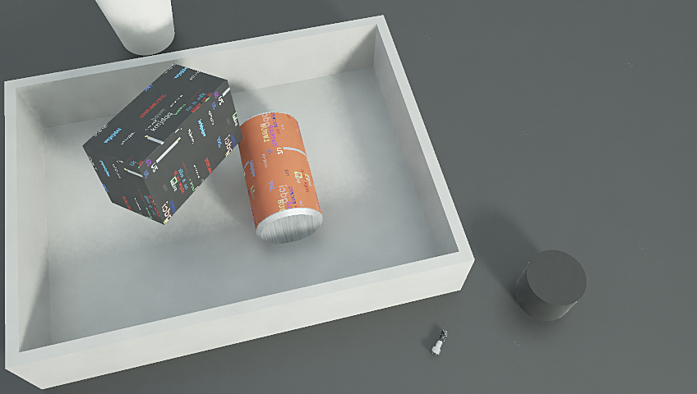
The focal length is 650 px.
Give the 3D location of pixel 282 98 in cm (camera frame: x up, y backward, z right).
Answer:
(11.4, -75.0, -7.6)

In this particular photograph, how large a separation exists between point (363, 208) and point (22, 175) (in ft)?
1.10

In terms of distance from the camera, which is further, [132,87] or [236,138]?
[132,87]

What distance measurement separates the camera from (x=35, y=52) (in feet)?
2.56

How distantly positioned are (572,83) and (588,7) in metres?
0.13

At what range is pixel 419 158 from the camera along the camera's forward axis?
651mm

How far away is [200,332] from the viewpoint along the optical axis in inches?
22.31

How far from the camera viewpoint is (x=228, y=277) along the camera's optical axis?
643mm

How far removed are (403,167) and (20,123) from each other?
1.291ft

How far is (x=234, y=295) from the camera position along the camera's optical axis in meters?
0.63

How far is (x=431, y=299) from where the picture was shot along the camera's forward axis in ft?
2.10

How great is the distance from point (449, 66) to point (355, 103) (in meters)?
0.13

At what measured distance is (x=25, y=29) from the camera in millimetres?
797

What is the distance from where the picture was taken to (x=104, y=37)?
793mm

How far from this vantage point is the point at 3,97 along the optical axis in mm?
747

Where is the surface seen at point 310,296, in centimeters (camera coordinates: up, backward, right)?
(-8.5, -56.0, -3.3)

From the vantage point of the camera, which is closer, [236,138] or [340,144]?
[236,138]

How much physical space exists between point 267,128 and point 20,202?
23.9 cm

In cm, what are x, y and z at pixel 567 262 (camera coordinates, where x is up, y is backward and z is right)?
(-6.1, -61.2, 20.5)

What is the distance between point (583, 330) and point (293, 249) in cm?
29.3

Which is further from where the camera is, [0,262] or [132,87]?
[132,87]
